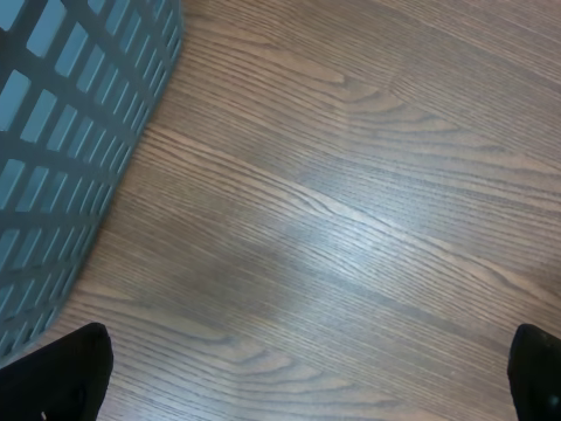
**How much do the fingers need to go left or right to get in line with the grey basket @ column 34, row 152? A rough figure will do.**
14 centimeters to the left.

**Along the gripper's axis, how far is the grey basket @ column 34, row 152 ahead of the jaws? A rough figure will do.**
12 centimeters.

